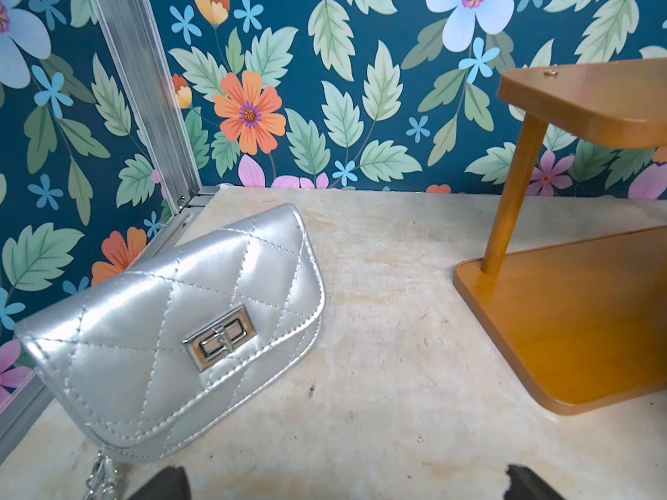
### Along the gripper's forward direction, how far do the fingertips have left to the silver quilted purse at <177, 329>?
The silver quilted purse at <177, 329>: 7.5 centimetres.

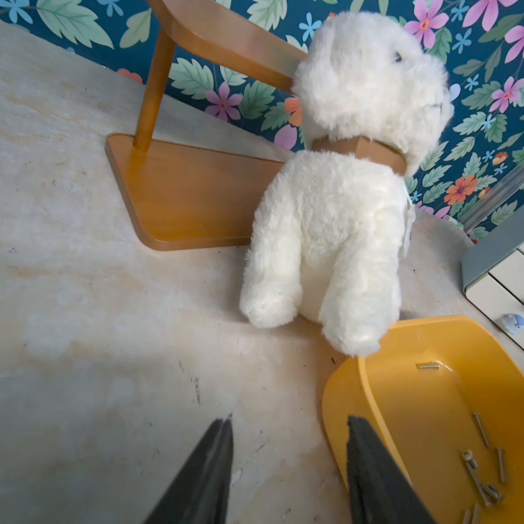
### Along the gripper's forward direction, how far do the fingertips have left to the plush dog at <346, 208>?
The plush dog at <346, 208>: 14.4 centimetres.

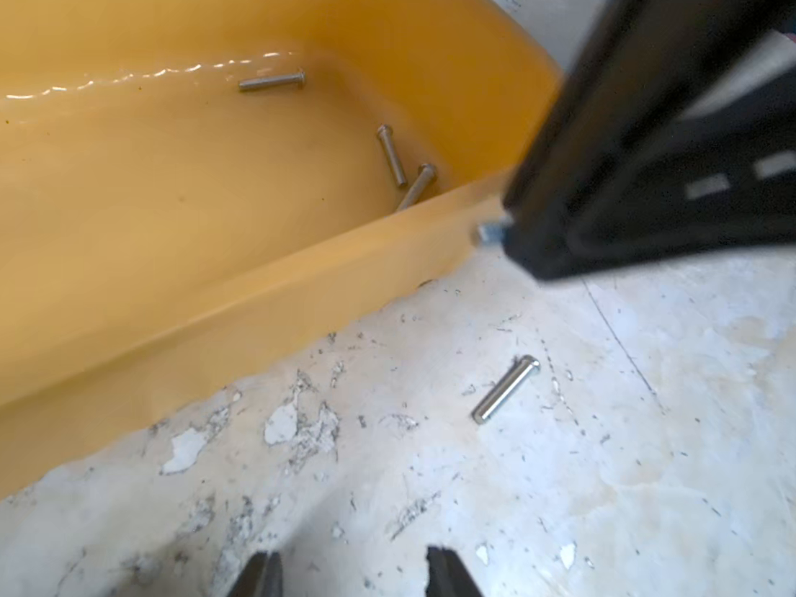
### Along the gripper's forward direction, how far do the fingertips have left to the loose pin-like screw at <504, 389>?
The loose pin-like screw at <504, 389>: 7.9 centimetres.

